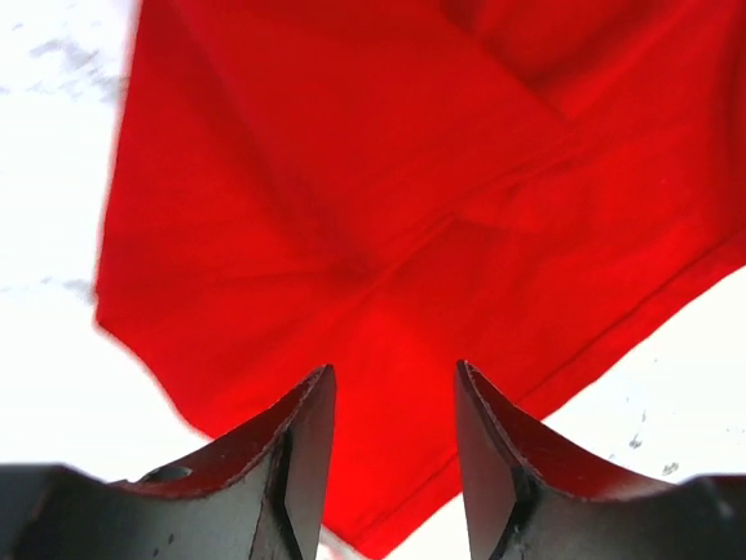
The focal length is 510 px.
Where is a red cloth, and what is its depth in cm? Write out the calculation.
Location: (388, 190)
Endpoints: (98, 279), (718, 279)
Span in pixels = 718 - 98 = 620 px
Physical span ≈ 27.6 cm
Depth = focal length * physical span / span in pixels = 510 * 27.6 / 620 = 22.7 cm
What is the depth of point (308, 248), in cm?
22.2
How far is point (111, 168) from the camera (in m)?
0.21
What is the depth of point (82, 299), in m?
0.24
